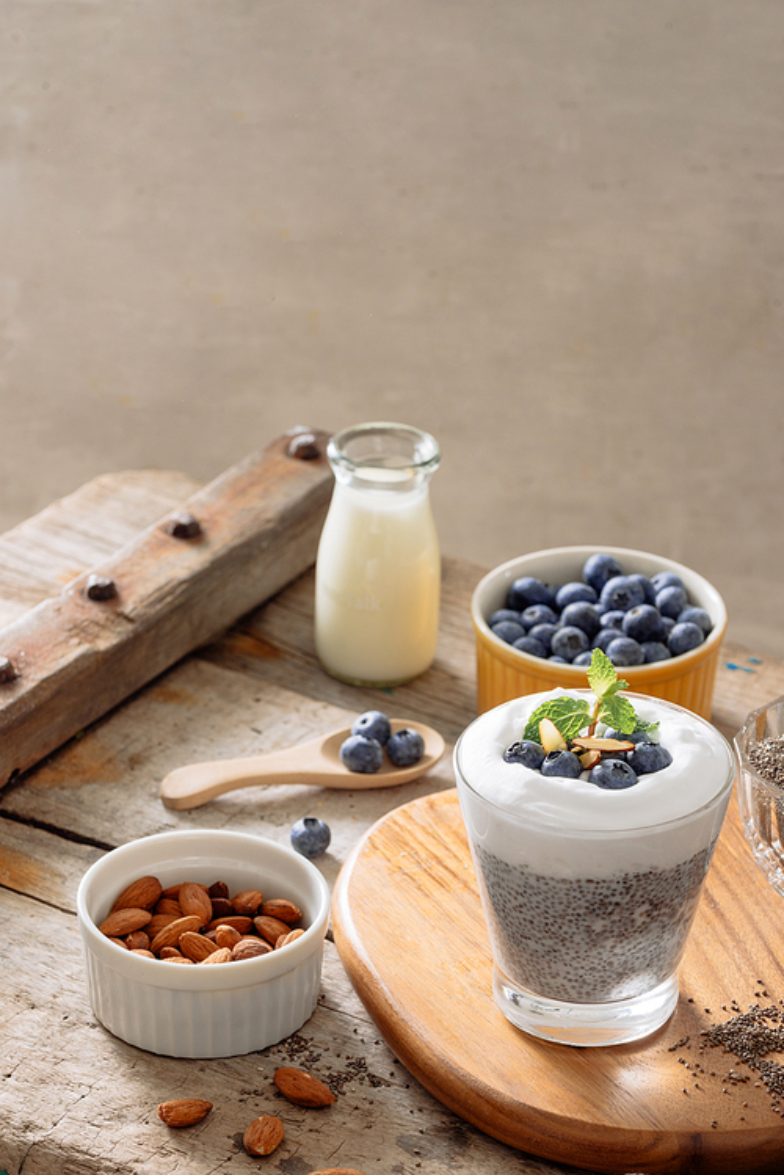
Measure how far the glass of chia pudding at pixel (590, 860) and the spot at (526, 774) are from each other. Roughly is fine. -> My estimate is 3 cm.
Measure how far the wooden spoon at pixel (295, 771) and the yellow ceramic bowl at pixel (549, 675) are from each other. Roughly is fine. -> My estimate is 10 cm.
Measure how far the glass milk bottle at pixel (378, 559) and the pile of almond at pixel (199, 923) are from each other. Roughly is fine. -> My estimate is 21 cm.
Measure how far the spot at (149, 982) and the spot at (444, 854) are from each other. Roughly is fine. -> My estimate is 12 cm.
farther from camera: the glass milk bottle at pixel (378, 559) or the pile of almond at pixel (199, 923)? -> The farther one is the glass milk bottle.
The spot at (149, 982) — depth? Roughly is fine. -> It's about 55 cm away.
